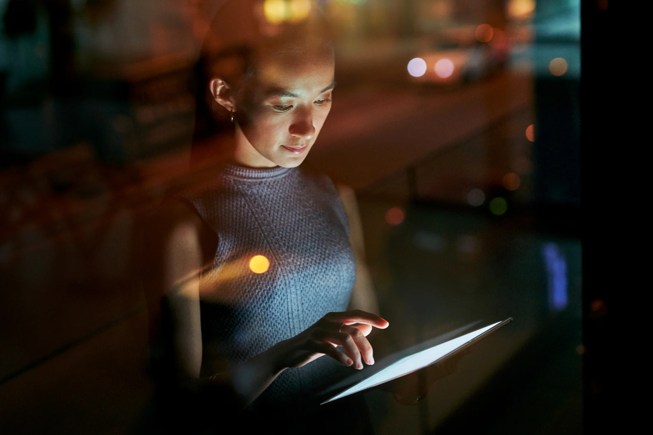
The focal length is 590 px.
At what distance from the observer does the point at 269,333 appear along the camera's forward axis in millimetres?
1130

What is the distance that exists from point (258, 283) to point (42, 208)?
16.3 feet

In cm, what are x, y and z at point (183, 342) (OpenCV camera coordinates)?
(-26, 23, 109)

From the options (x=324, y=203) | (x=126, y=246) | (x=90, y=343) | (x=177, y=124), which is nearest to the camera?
(x=324, y=203)

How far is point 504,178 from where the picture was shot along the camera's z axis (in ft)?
16.3

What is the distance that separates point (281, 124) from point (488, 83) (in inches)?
299

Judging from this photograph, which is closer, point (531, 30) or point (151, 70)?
point (531, 30)

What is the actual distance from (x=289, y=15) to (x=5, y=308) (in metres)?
2.84

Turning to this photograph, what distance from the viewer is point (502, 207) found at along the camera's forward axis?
4.68m

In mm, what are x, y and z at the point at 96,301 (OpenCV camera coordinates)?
(-1284, 468, 3323)

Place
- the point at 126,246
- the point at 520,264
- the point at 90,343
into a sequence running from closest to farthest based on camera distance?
the point at 90,343
the point at 520,264
the point at 126,246

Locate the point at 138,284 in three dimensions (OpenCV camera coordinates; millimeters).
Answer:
(-1048, 376, 3319)

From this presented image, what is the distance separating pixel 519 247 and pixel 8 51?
444 centimetres

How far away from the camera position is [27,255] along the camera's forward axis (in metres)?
4.26

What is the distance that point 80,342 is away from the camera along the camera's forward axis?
2135mm

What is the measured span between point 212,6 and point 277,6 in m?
1.45

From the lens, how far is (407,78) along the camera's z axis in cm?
1297

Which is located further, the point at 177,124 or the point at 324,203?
the point at 177,124

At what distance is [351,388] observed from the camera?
1.18m

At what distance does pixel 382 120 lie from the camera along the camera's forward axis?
906cm

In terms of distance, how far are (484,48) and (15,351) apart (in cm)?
937

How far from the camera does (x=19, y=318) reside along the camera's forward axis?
10.1 feet
